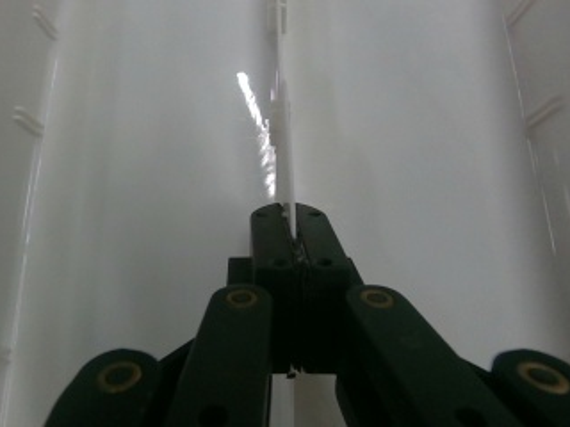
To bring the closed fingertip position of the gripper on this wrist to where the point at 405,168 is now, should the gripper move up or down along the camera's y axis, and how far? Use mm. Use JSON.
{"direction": "up", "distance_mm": 25}

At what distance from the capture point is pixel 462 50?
16.5cm

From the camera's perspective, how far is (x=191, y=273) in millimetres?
155

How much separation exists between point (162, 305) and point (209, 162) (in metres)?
0.061

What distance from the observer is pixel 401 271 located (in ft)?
0.504

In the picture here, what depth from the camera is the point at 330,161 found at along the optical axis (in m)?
0.161

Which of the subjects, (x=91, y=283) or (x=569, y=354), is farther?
(x=91, y=283)

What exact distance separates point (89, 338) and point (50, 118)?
0.099 metres

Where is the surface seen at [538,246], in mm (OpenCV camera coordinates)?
(90, 12, 146)

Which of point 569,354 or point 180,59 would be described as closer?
point 569,354

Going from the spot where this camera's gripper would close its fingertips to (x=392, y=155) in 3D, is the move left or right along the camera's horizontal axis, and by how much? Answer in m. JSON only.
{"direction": "right", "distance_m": 0.044}

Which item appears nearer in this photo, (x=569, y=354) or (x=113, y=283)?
(x=569, y=354)

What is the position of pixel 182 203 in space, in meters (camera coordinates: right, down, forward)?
(-0.043, -0.004, 0.159)

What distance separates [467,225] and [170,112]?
0.426ft

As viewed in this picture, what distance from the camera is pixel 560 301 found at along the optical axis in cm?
13.9

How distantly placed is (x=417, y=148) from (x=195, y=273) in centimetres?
10.3

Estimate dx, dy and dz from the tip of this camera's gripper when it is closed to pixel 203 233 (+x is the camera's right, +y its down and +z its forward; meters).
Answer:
(-0.033, 0.002, 0.045)

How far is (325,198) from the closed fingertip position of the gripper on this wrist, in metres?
0.051

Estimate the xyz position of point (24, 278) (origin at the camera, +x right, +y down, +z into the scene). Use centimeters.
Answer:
(-11.0, 2.8, 15.4)

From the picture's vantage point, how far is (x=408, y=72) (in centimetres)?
16.4

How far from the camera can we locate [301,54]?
0.546 feet

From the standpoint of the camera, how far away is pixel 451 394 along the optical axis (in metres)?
0.051

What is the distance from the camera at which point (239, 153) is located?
0.161 meters

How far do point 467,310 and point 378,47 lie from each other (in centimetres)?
11.0

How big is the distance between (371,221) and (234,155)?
0.203 ft
